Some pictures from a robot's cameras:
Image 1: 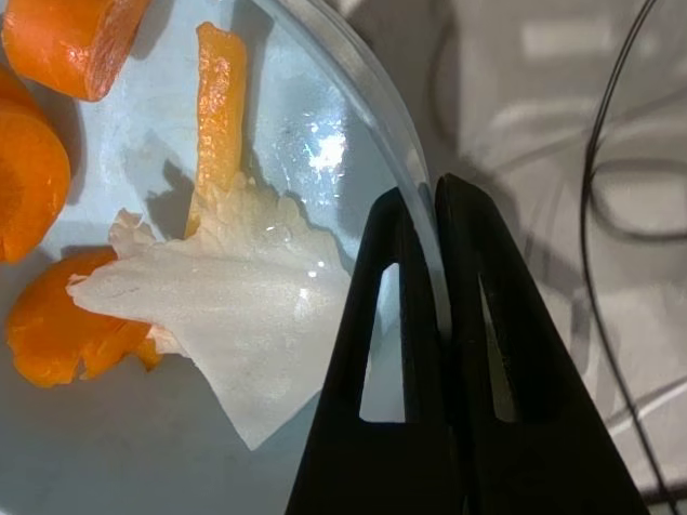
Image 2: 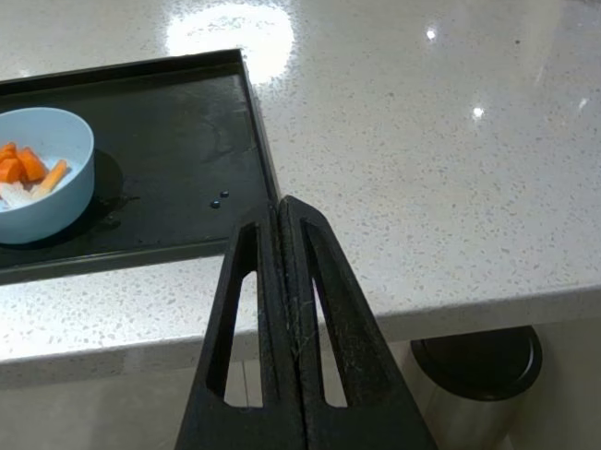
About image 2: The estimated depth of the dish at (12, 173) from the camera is 17.0 inches.
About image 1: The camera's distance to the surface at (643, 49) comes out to 20.2 inches.
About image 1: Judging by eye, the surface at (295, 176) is 5.5 inches from the camera.
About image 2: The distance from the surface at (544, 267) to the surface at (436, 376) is 22.9 inches.
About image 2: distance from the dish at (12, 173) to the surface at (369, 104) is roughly 11.9 inches
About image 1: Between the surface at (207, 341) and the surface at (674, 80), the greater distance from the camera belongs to the surface at (674, 80).
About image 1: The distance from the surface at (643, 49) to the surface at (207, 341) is 18.9 inches.
